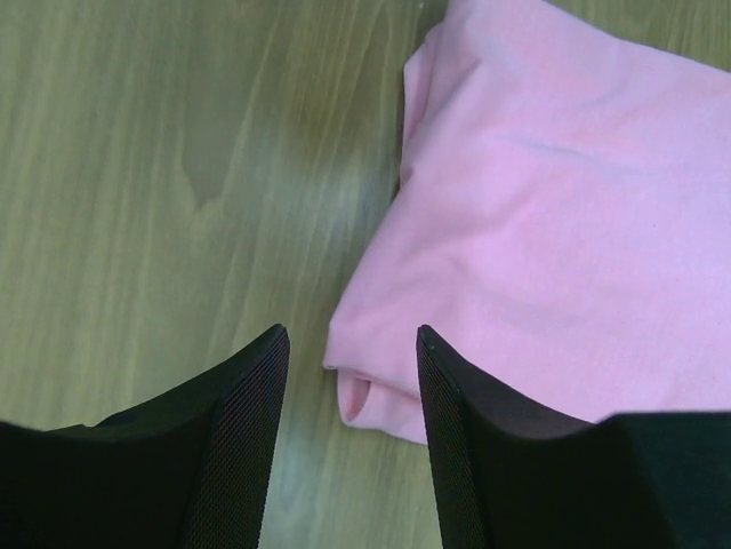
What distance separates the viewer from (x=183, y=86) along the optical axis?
22.3cm

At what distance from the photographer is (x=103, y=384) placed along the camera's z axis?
8.49 inches

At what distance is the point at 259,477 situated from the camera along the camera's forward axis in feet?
0.357

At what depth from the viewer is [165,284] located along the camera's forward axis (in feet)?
0.721

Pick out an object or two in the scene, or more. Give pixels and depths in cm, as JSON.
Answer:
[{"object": "pink shirt", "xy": [548, 229], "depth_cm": 21.0}]

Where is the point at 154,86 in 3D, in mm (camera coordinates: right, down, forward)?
(-107, -97, 222)

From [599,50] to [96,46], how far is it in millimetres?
246

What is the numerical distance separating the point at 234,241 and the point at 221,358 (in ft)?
0.191

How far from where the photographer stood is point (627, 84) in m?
0.213

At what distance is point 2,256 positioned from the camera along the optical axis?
21.4 centimetres

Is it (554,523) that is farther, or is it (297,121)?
(297,121)

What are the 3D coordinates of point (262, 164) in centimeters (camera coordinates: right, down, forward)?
(-5.4, -5.9, 22.5)

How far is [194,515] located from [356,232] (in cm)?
17.1

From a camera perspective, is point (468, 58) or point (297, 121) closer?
point (468, 58)

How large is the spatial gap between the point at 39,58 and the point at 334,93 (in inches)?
5.71

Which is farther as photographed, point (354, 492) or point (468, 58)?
point (354, 492)

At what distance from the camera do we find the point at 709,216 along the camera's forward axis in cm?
21.7

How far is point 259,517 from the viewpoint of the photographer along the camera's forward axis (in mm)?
110
